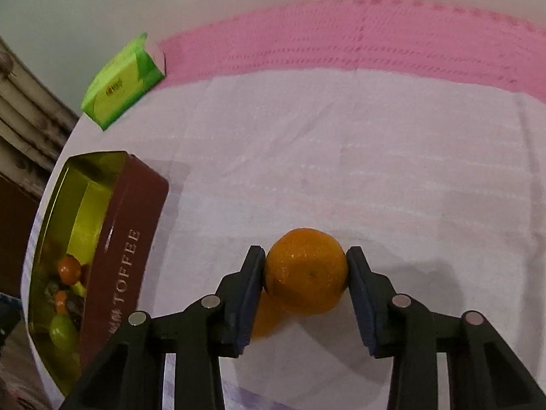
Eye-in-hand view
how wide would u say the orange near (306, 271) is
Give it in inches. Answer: 1.4
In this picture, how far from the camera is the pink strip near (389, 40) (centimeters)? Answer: 20.1
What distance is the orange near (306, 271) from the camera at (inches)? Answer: 3.8
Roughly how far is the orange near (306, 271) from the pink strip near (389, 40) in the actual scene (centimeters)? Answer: 21.6
